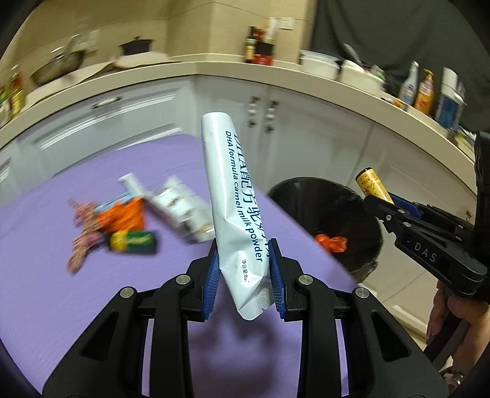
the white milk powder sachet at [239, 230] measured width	3cm
